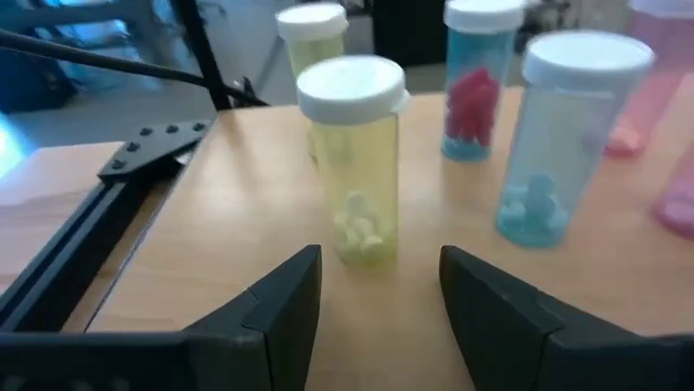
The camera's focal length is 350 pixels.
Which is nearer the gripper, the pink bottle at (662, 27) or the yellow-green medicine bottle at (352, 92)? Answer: The yellow-green medicine bottle
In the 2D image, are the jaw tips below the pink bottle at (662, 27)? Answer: Yes
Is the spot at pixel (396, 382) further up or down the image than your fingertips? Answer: Down
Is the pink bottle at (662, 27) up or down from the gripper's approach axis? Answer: Up
